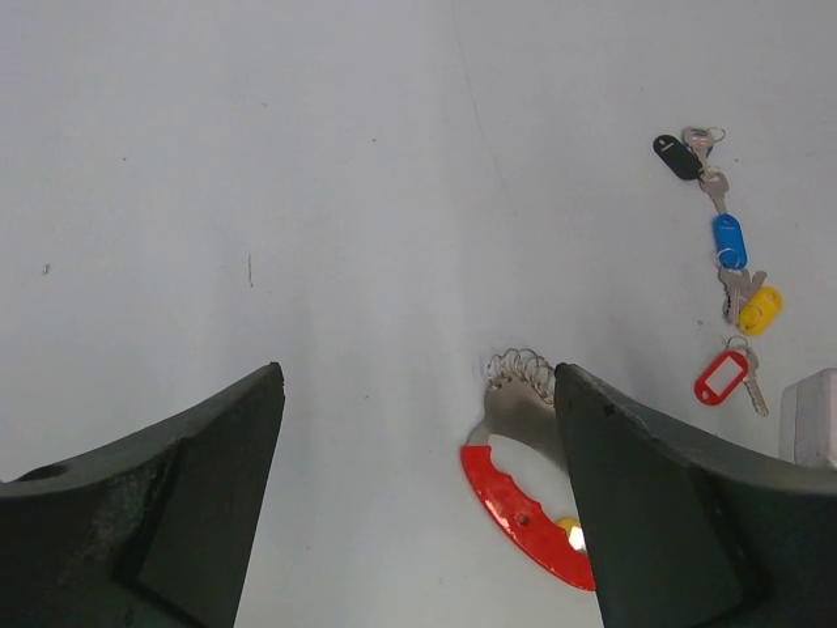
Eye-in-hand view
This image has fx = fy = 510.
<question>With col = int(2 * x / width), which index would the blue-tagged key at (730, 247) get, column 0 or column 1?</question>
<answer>Column 1</answer>
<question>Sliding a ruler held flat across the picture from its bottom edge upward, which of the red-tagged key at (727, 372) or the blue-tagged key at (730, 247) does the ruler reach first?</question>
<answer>The red-tagged key</answer>
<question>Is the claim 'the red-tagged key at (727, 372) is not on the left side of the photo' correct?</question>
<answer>Yes</answer>
